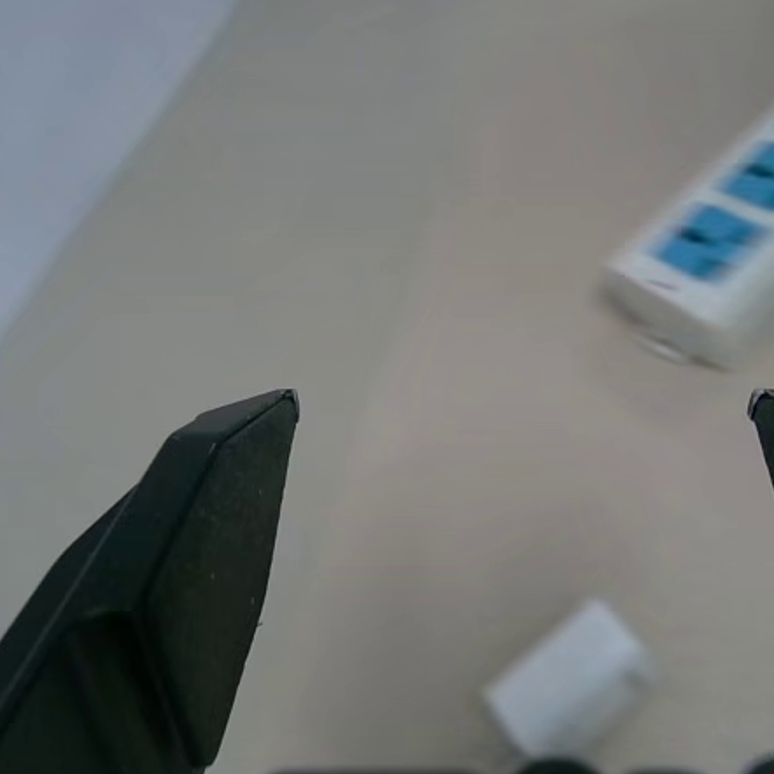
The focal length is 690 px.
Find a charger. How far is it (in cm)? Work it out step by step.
Position in the image: (571, 694)
Endpoints: (511, 739), (634, 635)
Size in pixels = √((634 - 511)² + (739 - 635)²) = 161 px
True size ≈ 4.8 cm
Depth = focal length × true size / size in pixels = 690 × 4.8 / 161 = 20.6 cm
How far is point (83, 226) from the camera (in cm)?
65.3
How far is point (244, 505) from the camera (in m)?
0.080
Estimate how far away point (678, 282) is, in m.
0.268
